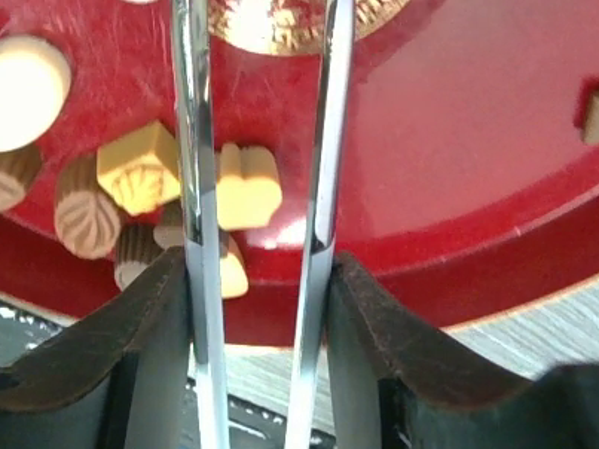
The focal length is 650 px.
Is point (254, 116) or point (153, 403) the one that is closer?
point (153, 403)

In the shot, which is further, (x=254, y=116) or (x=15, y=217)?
(x=15, y=217)

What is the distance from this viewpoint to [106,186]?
19.2cm

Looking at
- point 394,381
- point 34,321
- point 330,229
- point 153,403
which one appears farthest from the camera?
point 34,321

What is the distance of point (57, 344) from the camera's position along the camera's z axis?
8.8 centimetres

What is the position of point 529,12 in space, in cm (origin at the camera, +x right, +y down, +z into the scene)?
(6.2, -5.7, 17.2)

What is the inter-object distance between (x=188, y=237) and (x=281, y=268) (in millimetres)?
124

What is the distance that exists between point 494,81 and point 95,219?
0.129m

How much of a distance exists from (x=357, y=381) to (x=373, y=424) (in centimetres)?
1.3

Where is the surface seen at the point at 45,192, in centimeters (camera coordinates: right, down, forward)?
(-8.6, -1.1, 21.2)

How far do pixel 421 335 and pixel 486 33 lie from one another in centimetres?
11.3

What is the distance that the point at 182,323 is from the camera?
12.7 centimetres

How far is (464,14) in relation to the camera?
0.563 feet

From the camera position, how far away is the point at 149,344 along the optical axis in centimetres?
9.3

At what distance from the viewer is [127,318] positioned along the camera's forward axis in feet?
0.318

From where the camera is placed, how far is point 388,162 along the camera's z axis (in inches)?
8.33

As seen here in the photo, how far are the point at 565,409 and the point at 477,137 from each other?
17.6cm

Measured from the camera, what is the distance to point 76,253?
0.214 m

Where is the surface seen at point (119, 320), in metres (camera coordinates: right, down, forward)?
(-0.027, 0.014, 0.097)

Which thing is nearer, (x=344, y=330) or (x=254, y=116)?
(x=344, y=330)

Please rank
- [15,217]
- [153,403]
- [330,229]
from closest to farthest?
[153,403]
[330,229]
[15,217]

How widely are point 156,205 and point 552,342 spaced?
200mm

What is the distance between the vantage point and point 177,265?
0.128 meters
